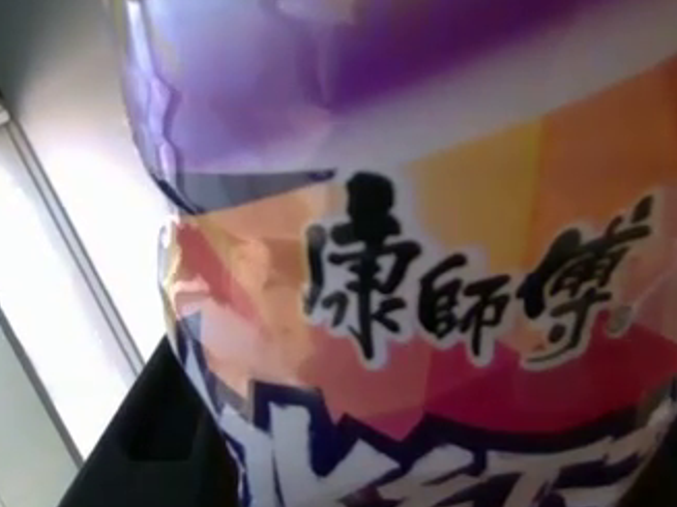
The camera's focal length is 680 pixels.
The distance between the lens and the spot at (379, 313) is 59 millimeters.
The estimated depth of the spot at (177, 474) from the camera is 77 millimeters.
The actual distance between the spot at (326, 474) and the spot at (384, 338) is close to 18 millimeters.
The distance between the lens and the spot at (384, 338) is 60 millimeters.
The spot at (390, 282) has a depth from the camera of 58 millimeters.
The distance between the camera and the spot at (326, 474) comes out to 68 millimeters.
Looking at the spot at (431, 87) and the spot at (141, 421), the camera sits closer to the spot at (431, 87).
